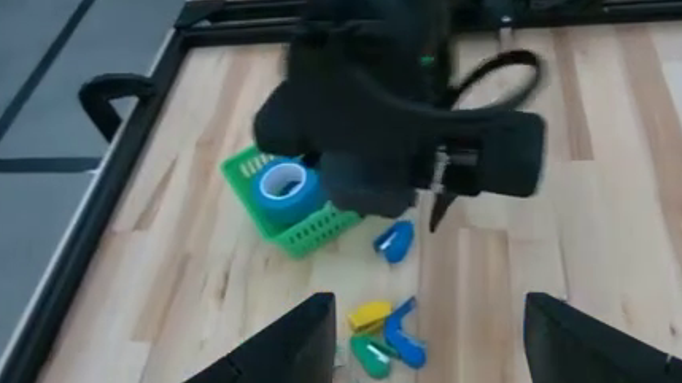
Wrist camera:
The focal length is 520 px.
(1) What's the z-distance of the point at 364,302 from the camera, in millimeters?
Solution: Approx. 437 millimeters
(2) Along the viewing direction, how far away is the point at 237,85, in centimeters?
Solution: Approx. 65.6 centimeters
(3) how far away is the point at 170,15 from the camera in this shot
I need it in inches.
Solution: Approx. 95.2 inches
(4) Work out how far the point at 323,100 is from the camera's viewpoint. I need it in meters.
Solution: Approx. 0.223 meters
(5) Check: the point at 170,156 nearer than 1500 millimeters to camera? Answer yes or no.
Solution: Yes
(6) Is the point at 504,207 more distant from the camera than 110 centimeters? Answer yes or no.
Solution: No
